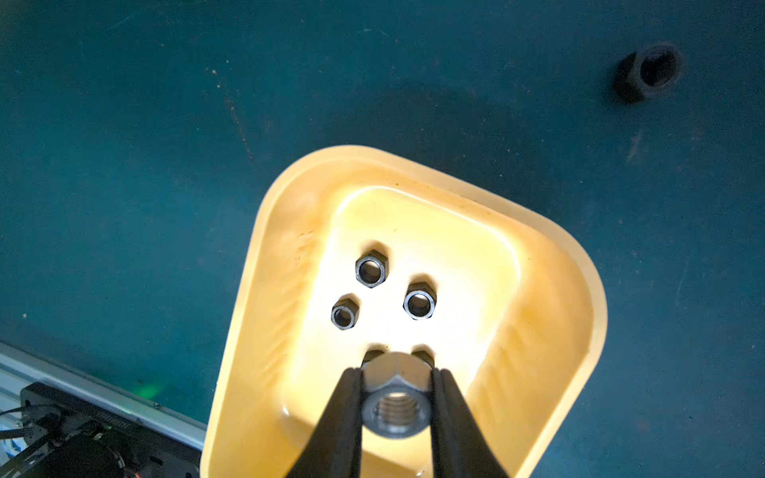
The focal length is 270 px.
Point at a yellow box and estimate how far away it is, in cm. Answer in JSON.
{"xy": [514, 329], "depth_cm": 17.6}
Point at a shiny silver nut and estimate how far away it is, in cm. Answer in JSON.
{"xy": [397, 369], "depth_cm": 8.1}
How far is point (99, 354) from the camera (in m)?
0.25
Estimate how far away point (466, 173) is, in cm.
17.4
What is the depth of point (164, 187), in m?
0.21
